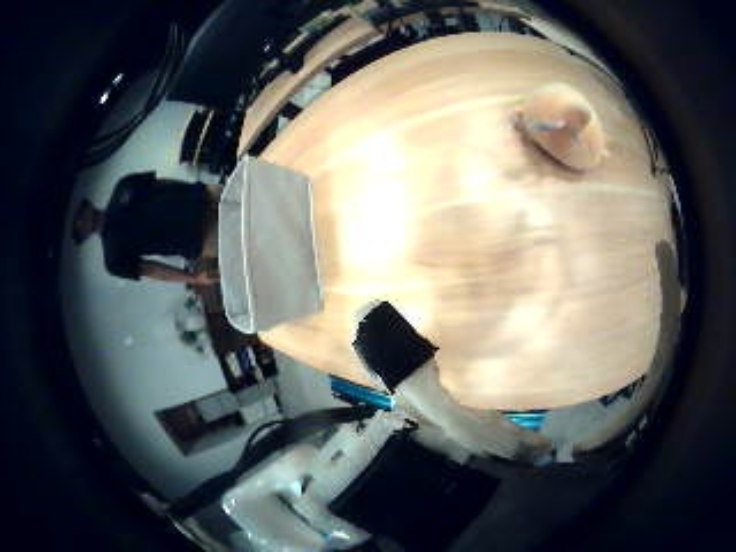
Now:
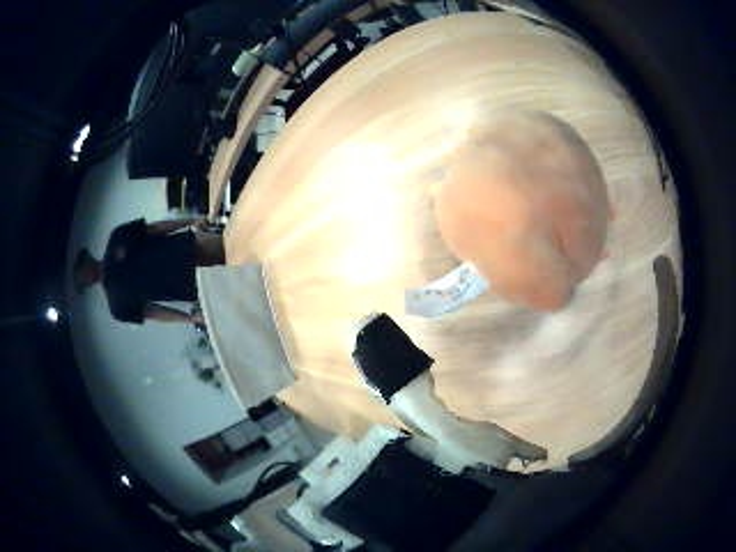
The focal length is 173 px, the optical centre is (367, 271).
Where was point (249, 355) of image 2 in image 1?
[278, 261]
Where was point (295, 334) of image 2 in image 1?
[340, 245]
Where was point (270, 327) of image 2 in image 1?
[307, 241]
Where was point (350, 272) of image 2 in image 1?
[439, 160]
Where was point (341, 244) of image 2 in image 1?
[431, 140]
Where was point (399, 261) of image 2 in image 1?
[488, 151]
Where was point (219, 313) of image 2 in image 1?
[257, 203]
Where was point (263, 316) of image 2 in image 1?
[304, 227]
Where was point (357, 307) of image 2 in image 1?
[443, 190]
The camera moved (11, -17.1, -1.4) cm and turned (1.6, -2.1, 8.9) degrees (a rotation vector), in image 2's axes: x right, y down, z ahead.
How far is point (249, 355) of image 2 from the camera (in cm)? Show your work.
Same point in image 1: (278, 261)
Lens distortion: too large to triangulate
Estimated depth ≈ 31.2 cm
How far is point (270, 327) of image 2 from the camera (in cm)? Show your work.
Same point in image 1: (307, 241)
Lens distortion: too large to triangulate
Estimated depth ≈ 36.9 cm
